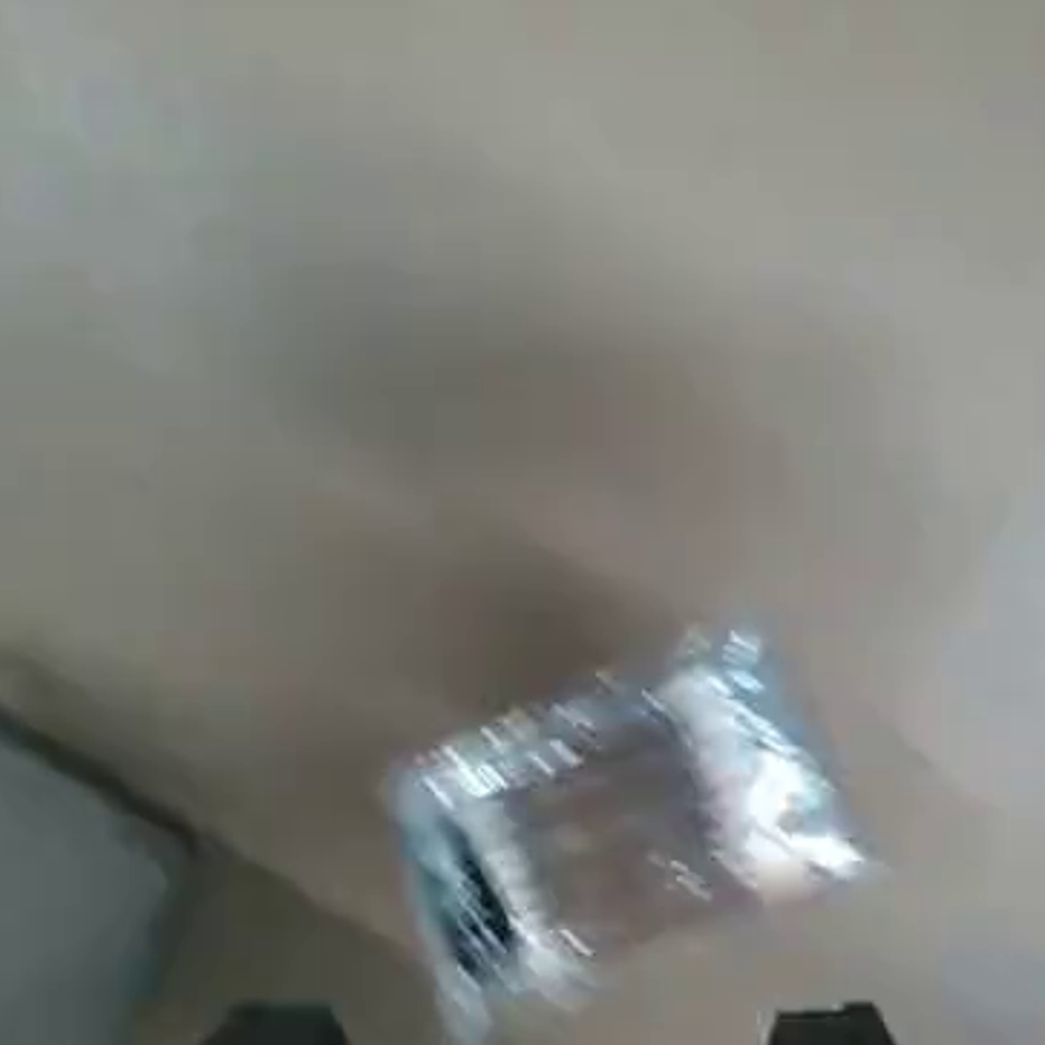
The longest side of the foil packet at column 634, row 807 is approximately eleven centimetres.
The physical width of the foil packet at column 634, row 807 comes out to seven centimetres.
